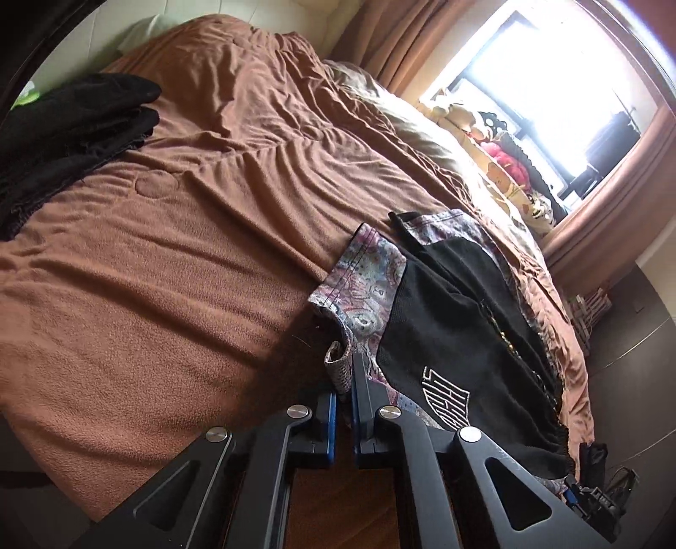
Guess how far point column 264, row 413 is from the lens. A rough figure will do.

16 centimetres

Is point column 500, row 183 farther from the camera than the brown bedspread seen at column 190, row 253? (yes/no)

yes

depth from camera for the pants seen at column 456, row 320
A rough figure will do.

31 centimetres

